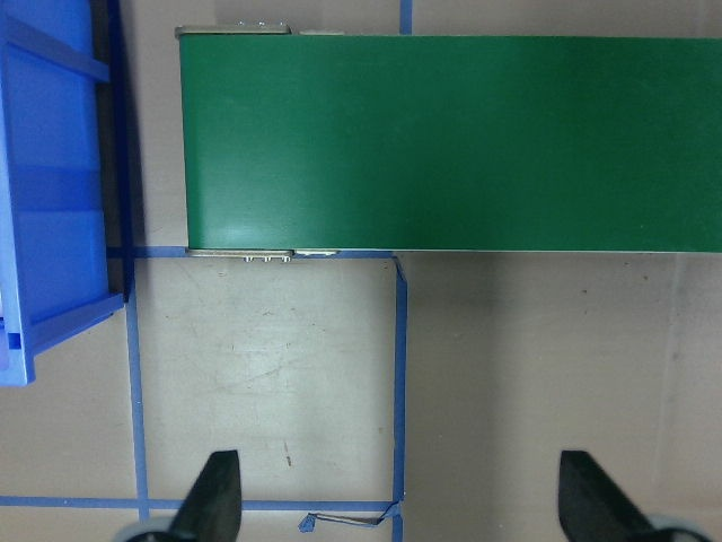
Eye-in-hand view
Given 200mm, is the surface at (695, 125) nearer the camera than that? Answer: No.
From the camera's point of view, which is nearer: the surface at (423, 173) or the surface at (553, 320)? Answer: The surface at (423, 173).
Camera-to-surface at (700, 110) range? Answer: 373mm.
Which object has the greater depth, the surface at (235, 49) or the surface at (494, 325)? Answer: The surface at (494, 325).
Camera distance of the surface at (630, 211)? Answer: 382mm.
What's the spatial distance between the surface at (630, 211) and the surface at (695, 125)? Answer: 75mm.
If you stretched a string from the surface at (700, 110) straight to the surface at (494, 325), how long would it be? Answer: 225mm.
